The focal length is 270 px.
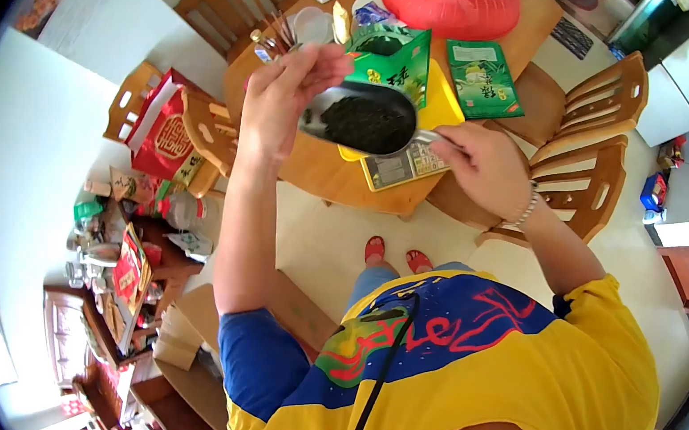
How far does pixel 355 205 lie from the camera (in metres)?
0.703

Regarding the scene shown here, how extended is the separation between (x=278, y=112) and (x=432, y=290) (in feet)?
1.046

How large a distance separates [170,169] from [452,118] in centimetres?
117.6

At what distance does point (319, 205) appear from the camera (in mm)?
1538

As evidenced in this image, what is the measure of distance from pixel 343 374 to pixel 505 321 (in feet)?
0.589

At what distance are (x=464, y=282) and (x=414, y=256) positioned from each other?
983 millimetres

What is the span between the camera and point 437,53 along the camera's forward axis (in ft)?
2.230

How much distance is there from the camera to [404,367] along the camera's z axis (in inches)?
8.82

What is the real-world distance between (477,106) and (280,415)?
30.08 inches

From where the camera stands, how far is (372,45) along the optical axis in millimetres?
386

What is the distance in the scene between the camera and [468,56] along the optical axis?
647 mm

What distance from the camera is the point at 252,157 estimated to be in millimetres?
234

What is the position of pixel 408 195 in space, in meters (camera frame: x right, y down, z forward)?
(0.158, -0.050, 0.665)

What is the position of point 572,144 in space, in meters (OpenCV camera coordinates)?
(0.773, -0.258, 0.672)

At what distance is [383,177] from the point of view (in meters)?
0.651

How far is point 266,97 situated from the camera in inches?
8.40

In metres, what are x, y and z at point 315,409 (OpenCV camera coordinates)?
(-0.029, 0.162, 0.186)
